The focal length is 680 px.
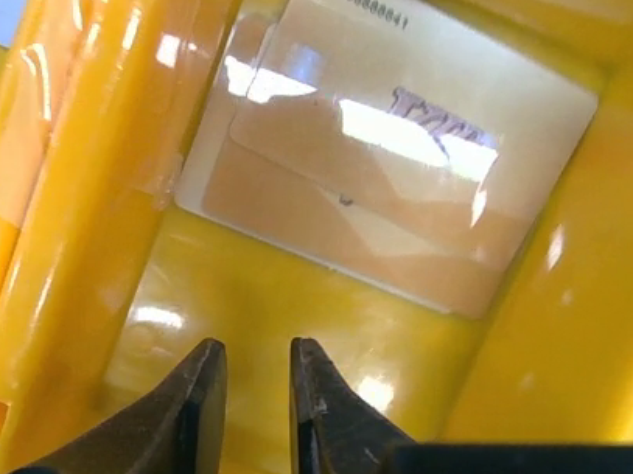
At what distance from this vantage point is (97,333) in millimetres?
158

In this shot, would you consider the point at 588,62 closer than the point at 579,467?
No

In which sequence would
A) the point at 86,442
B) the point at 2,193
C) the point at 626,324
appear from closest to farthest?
the point at 86,442
the point at 2,193
the point at 626,324

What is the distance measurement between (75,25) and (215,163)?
0.08 m

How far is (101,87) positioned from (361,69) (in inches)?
3.52

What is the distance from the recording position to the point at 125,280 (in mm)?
168

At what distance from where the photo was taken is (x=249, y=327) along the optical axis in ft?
0.63

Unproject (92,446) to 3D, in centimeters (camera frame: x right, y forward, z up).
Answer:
(-2.9, 8.3, -2.7)

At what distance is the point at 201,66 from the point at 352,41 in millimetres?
42

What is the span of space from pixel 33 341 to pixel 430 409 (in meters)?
0.12

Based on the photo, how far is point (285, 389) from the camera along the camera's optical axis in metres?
0.20

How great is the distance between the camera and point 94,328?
15.3 cm

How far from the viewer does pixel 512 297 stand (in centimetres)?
18.8

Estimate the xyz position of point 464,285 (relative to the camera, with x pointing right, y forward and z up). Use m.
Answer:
(0.041, 0.191, -0.014)

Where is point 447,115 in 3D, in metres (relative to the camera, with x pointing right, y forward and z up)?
(0.035, 0.183, 0.032)

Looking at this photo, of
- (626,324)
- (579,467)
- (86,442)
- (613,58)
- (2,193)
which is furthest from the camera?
(613,58)

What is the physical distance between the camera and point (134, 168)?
5.16 inches

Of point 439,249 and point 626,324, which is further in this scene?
point 439,249

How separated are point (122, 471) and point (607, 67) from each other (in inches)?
6.29

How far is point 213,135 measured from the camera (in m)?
0.18

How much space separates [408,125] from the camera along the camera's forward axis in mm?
183

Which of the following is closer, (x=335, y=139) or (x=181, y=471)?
(x=181, y=471)
